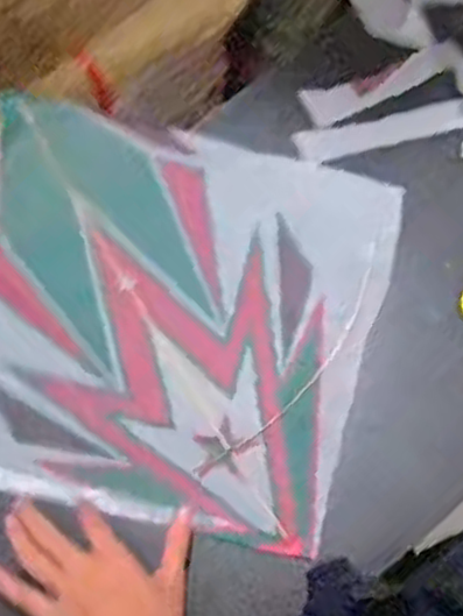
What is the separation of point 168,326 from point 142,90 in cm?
39.2

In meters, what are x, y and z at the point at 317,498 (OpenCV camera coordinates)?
(0.070, 0.155, 0.641)

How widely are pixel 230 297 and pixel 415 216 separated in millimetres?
179

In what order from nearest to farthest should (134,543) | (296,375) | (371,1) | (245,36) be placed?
(134,543) < (296,375) < (371,1) < (245,36)

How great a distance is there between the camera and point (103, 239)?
0.69 metres

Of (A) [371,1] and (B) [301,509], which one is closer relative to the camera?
(B) [301,509]

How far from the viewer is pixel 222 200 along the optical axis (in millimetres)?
709

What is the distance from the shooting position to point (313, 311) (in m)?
0.69

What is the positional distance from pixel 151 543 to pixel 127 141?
34.2cm

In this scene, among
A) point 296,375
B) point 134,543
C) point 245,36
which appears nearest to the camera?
point 134,543

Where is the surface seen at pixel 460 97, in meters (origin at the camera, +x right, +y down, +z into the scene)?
(0.206, -0.189, 0.734)

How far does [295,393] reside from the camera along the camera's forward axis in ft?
2.19

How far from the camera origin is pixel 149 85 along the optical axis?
37.68 inches

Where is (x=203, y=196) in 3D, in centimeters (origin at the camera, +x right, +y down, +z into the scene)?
(-2.4, -9.7, 70.8)

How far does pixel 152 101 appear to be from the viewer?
3.173 feet

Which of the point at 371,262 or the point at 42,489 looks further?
the point at 371,262

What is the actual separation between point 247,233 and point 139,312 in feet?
0.38

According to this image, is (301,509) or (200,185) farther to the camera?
(200,185)

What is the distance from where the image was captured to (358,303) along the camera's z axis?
68.8cm

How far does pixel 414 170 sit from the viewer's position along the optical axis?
709mm

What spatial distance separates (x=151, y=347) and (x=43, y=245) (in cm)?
12.7

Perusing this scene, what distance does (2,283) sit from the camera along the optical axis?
2.243 feet

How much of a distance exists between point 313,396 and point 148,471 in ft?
0.49
